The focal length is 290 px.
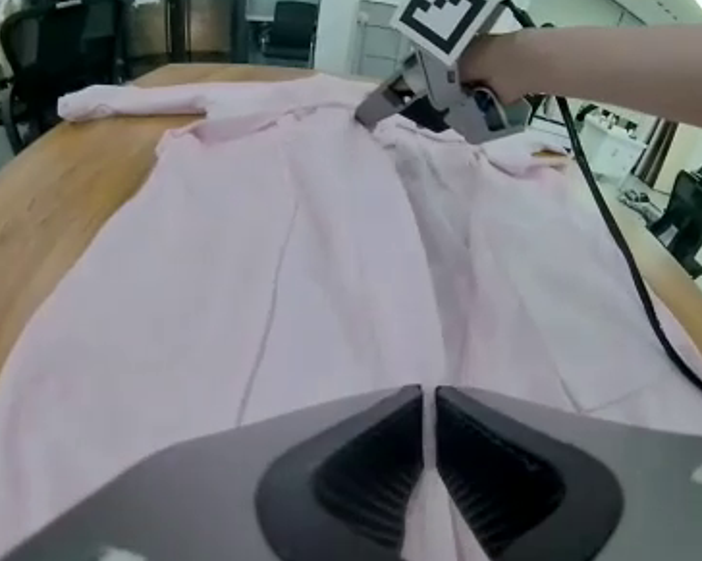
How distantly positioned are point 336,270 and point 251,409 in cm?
10.5

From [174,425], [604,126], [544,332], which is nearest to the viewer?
[174,425]

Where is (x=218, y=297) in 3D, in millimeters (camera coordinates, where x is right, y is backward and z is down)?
(-87, -194, 12)

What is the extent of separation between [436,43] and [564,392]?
0.27 metres

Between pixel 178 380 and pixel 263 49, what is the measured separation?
366.0 cm

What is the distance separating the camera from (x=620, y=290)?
211 millimetres

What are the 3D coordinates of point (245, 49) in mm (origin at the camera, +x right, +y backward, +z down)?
(-1447, -2980, -2760)

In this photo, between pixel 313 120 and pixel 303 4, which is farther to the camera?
pixel 303 4

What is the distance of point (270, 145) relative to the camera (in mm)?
324

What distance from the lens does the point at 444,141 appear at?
39.9 centimetres

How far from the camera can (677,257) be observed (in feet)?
4.06

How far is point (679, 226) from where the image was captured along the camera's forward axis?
3.975 feet

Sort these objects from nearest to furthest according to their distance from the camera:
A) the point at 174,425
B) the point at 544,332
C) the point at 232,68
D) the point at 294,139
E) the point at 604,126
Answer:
the point at 174,425
the point at 544,332
the point at 294,139
the point at 232,68
the point at 604,126

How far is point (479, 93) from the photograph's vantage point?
207 millimetres

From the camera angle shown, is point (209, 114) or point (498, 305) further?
point (209, 114)

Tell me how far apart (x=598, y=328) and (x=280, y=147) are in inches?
14.63

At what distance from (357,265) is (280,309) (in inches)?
2.45

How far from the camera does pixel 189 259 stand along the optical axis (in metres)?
0.21

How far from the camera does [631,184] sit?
3292mm

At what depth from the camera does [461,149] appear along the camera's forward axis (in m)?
0.38

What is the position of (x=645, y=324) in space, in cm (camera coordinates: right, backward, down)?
(26.5, -18.4, 5.1)

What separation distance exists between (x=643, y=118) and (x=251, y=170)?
6511 mm

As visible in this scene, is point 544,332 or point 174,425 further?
point 544,332
